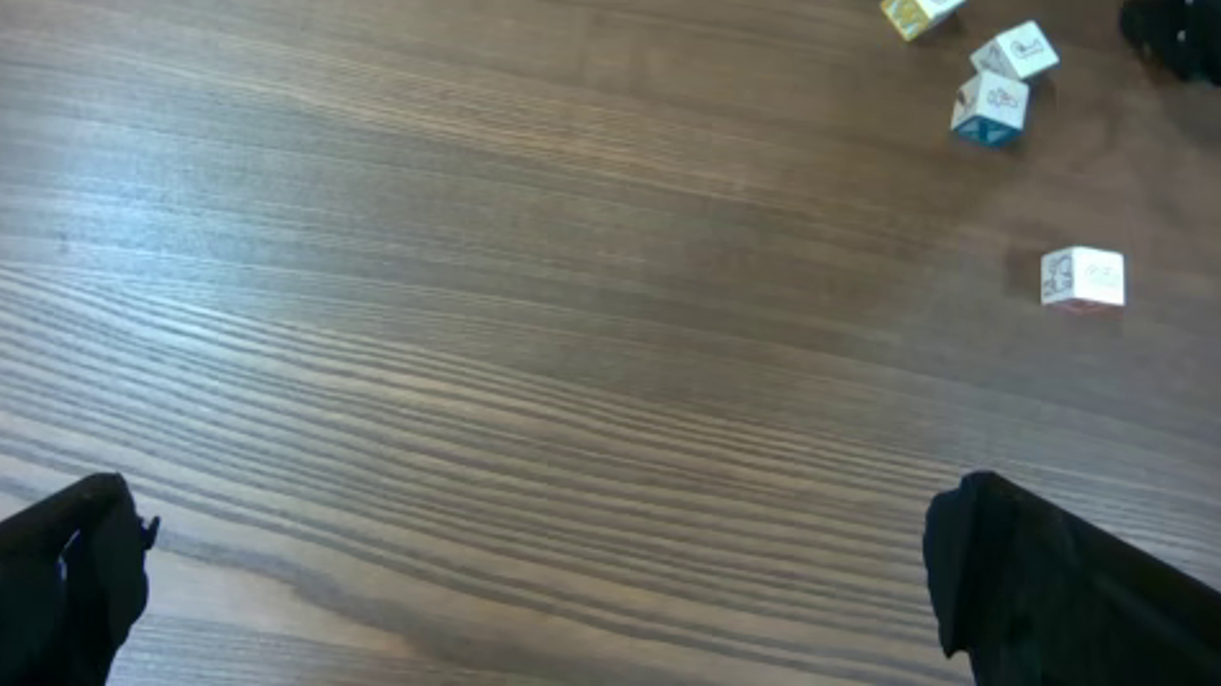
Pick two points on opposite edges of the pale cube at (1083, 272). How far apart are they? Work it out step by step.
Real span: about 3.6 cm
Opposite edges: (1083, 247), (1083, 312)
Apparent span = 312 - 247 = 65 px
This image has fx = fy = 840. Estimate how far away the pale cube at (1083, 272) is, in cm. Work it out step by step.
Depth = focal length * real span / apparent span = 840 * 3.6 / 65 = 46.5 cm
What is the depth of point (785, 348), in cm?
46.8
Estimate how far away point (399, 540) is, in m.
0.423
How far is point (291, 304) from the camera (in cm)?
45.0
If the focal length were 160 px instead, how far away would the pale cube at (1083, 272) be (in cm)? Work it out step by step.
Depth = focal length * real span / apparent span = 160 * 3.6 / 65 = 8.9 cm
